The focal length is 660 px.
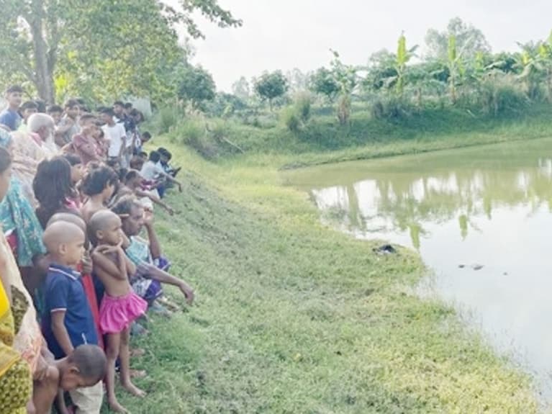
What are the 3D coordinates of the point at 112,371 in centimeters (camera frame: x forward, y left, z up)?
(338, 83, -84)

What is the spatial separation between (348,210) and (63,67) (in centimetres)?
573

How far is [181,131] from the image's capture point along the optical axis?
745 inches

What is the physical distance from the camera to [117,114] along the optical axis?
924 cm

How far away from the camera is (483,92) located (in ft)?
76.4

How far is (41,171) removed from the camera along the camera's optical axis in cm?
332

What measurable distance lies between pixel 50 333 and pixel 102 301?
50cm

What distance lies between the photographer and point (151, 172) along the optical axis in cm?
834

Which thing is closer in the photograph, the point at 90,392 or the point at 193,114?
the point at 90,392

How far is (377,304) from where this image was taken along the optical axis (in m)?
6.84

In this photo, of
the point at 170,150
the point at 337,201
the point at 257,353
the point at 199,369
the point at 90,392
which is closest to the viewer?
the point at 90,392

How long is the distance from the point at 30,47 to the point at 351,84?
46.5 feet

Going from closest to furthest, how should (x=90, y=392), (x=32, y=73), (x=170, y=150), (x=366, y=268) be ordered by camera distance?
1. (x=90, y=392)
2. (x=366, y=268)
3. (x=32, y=73)
4. (x=170, y=150)

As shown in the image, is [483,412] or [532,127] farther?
[532,127]

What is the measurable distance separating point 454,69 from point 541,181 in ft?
34.9

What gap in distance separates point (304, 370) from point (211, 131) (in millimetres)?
16309

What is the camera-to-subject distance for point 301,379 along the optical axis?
4.72 meters

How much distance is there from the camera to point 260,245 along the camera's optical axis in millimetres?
9157

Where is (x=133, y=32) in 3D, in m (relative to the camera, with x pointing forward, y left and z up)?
(9.87, 2.11, 2.60)

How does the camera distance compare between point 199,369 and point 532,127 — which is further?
point 532,127

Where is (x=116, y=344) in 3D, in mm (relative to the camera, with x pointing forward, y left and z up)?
(3413, 818, -706)

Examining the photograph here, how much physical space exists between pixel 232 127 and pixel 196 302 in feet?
54.2

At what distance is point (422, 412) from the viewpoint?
447cm
